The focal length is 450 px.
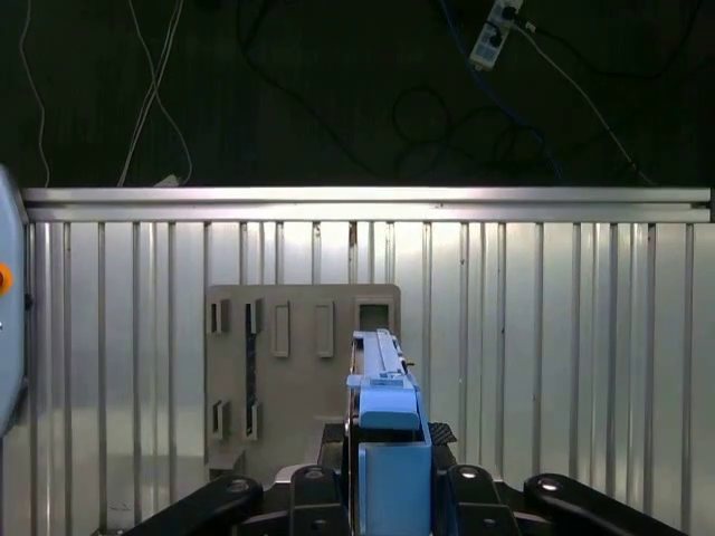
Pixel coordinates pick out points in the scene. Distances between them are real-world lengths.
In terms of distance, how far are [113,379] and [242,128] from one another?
1003 millimetres

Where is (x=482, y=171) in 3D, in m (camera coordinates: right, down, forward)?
(0.373, -0.297, 1.298)

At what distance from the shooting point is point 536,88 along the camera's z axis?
4.219 feet

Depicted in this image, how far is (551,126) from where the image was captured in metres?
1.287

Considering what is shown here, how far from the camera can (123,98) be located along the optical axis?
1.342 meters

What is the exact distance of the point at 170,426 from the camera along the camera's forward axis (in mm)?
489

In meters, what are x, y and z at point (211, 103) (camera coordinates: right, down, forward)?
(-0.431, -0.511, 1.328)

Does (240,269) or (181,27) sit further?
(181,27)

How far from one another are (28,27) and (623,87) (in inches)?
71.41

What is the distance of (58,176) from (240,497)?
1572mm

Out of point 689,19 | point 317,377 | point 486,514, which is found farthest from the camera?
point 689,19

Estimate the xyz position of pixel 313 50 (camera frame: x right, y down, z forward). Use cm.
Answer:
(-12.3, -66.0, 130.9)

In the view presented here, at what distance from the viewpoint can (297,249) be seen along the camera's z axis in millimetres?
482

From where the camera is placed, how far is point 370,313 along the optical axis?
1.498ft

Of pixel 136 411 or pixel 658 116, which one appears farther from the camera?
pixel 658 116

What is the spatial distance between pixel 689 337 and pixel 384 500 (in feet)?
1.606

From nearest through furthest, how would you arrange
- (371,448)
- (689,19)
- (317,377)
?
1. (371,448)
2. (317,377)
3. (689,19)

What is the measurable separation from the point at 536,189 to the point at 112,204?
46.3 centimetres

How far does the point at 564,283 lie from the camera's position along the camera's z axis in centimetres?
47.2

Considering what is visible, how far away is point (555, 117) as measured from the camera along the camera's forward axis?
1.286 m

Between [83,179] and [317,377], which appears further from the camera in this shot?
[83,179]

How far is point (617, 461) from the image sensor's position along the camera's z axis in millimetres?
470

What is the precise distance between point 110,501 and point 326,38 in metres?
1.268
